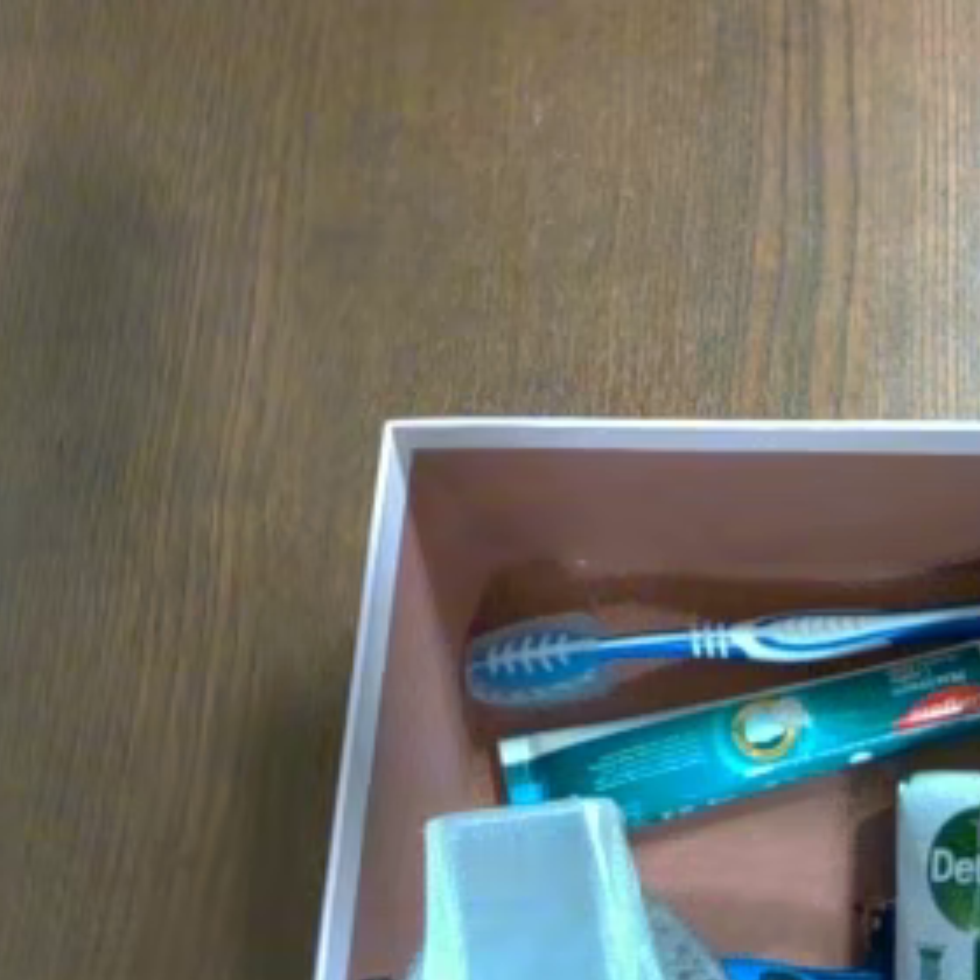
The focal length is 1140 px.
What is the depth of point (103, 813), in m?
0.331
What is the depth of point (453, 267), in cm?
34.9
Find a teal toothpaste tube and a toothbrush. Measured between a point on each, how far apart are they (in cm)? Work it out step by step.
Teal toothpaste tube: at (673, 764), depth ≈ 29.1 cm
Toothbrush: at (540, 663), depth ≈ 29.9 cm
Difference in the image plane ≈ 4.3 cm
Depth difference = 29.9 − 29.1 = 0.8 cm
Distance = √(difference in the image plane² + depth difference²) = √(4.3² + 0.8²) = 4.4 cm
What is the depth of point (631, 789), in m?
0.293
